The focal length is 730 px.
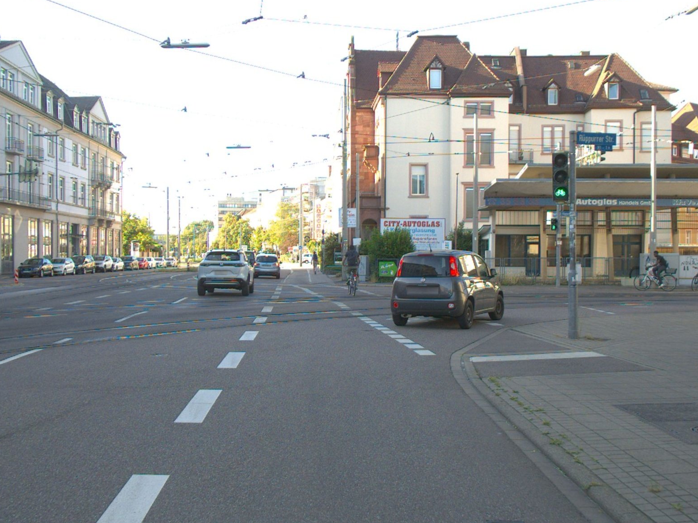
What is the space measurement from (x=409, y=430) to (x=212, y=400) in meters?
2.21

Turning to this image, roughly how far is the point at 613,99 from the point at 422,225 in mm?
22923

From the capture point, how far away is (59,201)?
68.6 meters

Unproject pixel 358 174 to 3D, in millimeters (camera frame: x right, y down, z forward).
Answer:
(800, -6967, 61064)

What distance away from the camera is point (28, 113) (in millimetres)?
60730

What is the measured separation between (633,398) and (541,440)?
188cm

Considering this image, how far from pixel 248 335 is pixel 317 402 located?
19.3ft

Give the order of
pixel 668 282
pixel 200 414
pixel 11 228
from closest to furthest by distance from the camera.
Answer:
pixel 200 414
pixel 668 282
pixel 11 228

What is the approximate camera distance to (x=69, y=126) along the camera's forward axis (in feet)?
233

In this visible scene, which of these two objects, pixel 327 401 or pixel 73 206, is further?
pixel 73 206

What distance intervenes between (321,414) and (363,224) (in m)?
54.6

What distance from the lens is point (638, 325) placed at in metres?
15.2

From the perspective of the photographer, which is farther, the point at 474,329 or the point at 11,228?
the point at 11,228

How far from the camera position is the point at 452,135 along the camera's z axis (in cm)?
5549

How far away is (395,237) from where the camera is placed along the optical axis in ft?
129

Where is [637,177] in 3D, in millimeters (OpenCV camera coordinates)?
(14926, -4177, 38173)

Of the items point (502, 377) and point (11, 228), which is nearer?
point (502, 377)

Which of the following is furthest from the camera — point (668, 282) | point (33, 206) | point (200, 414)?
point (33, 206)

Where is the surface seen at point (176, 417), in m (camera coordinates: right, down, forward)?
(-1.56, 1.34, 6.52)

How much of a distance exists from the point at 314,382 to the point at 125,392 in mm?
2100

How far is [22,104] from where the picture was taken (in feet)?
196

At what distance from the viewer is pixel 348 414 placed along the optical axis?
22.2ft

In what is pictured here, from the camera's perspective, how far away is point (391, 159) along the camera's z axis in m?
55.7
